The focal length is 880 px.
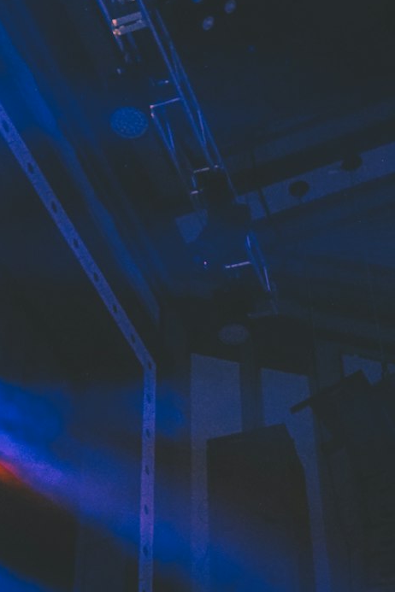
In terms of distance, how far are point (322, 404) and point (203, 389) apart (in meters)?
1.03

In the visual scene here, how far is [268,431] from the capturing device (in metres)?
6.13

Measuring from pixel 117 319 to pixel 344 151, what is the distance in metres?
2.39

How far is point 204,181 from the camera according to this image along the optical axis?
6232 mm

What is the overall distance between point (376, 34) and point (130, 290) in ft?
8.13

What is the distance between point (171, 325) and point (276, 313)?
99cm

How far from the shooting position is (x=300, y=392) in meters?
7.49

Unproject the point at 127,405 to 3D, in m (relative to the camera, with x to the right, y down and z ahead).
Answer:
(-0.50, 0.79, 6.24)

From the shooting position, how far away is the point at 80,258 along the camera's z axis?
5.80 m

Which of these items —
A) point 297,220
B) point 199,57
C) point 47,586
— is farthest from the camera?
point 297,220

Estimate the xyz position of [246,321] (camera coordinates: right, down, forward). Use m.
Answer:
(0.36, 0.19, 6.41)

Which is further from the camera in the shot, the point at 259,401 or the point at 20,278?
the point at 259,401

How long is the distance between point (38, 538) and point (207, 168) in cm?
273

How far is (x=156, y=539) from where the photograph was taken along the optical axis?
18.7ft

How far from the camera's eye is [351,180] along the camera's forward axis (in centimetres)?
752

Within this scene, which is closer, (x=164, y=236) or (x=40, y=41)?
(x=40, y=41)

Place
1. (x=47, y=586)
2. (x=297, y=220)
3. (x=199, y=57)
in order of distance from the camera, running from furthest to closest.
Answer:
1. (x=297, y=220)
2. (x=199, y=57)
3. (x=47, y=586)

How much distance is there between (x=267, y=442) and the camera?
6.04 meters

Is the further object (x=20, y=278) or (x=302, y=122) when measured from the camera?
(x=302, y=122)

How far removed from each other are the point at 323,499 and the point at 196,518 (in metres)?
1.17

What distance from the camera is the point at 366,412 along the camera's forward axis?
249 inches

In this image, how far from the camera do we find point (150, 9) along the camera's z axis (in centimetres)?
561

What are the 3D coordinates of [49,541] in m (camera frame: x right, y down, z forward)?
(-0.97, 1.59, 5.54)
